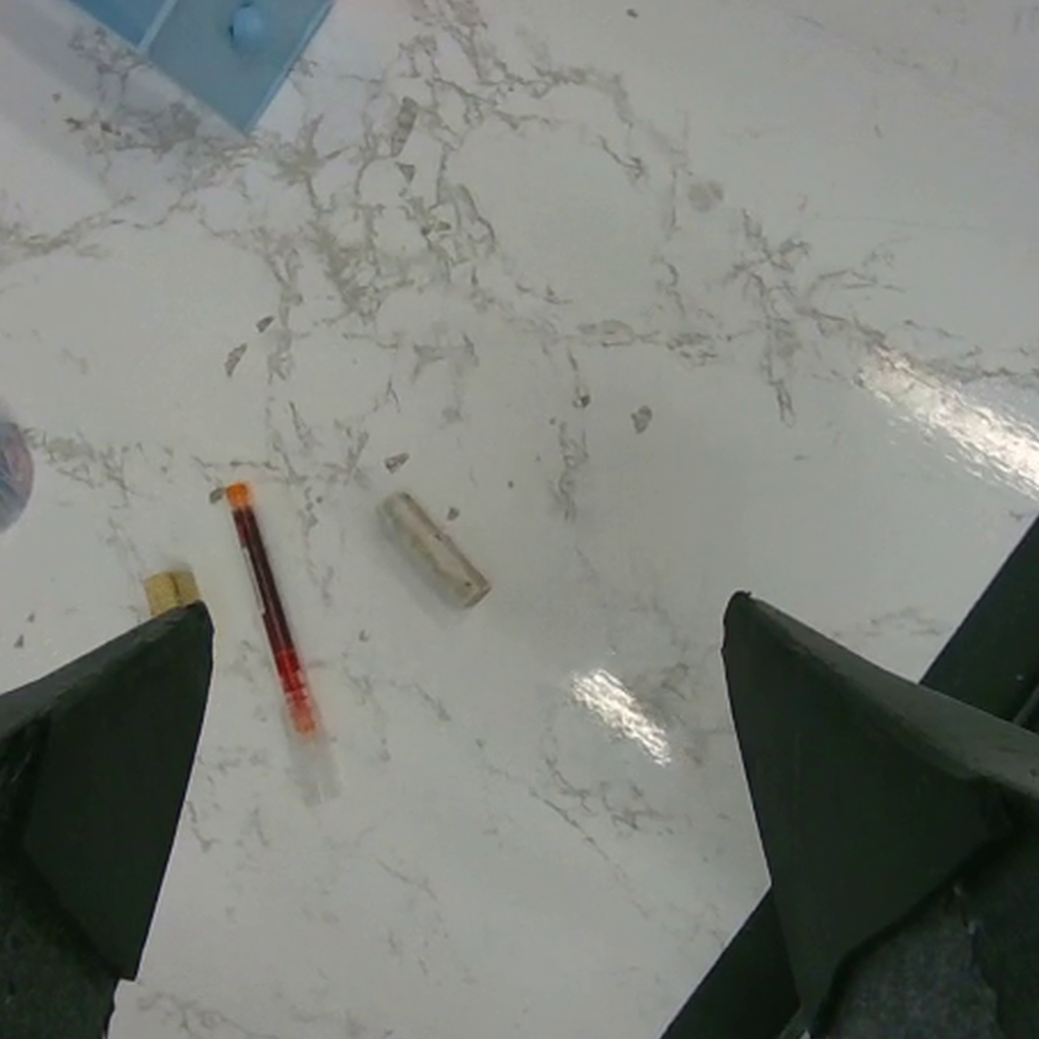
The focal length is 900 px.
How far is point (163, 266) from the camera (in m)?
0.418
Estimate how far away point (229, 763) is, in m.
0.393
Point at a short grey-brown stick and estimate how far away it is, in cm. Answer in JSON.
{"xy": [435, 550], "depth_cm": 35.5}
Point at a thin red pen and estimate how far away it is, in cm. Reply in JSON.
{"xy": [273, 637], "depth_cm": 38.3}
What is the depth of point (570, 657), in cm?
35.9
